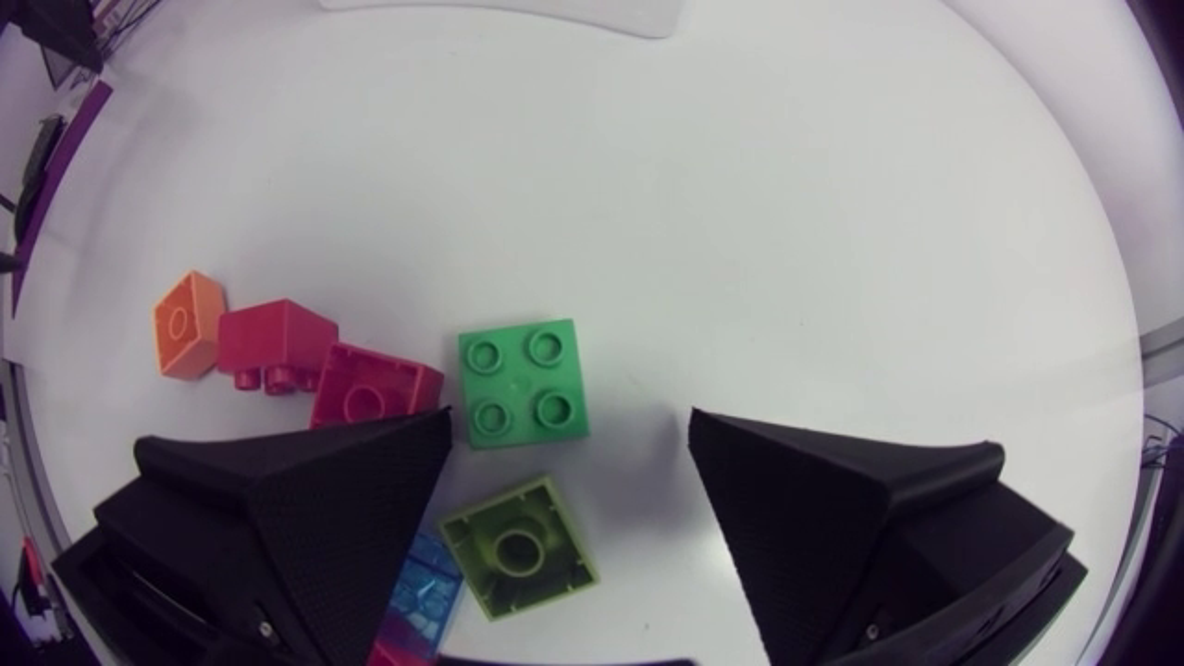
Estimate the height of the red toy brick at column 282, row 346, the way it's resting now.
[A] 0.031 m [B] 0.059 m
[A] 0.031 m
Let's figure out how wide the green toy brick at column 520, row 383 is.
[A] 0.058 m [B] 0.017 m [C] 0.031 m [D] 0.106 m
[C] 0.031 m
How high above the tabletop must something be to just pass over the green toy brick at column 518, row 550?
0.023 m.
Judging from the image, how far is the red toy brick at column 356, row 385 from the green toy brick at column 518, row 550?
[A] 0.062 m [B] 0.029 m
[A] 0.062 m
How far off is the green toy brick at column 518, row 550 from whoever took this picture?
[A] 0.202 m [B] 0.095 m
[B] 0.095 m
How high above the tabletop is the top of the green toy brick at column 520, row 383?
0.022 m.
